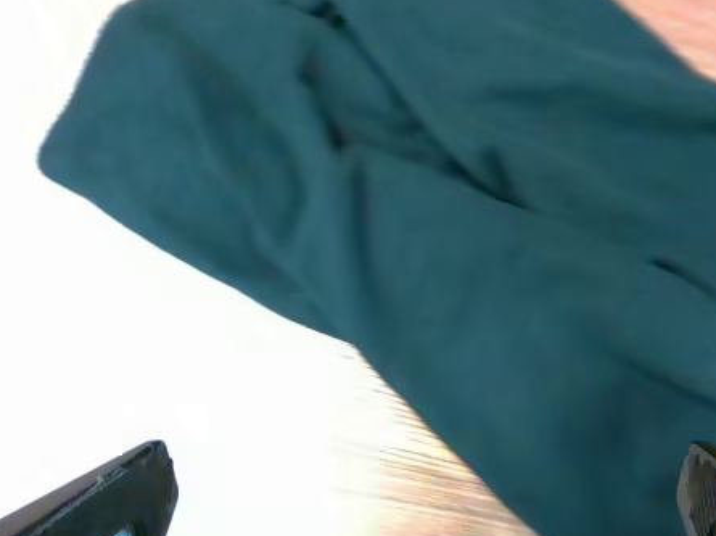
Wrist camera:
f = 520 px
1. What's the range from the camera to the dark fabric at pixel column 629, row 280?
26.8 centimeters from the camera.
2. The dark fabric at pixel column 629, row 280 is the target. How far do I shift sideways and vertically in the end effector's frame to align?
You'd move 10.2 centimeters to the right and 4.5 centimeters down.
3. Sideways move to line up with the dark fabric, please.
Something like 10.2 centimeters to the right.
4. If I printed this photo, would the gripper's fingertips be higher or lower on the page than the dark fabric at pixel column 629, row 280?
The gripper's fingertips are lower in the photo.
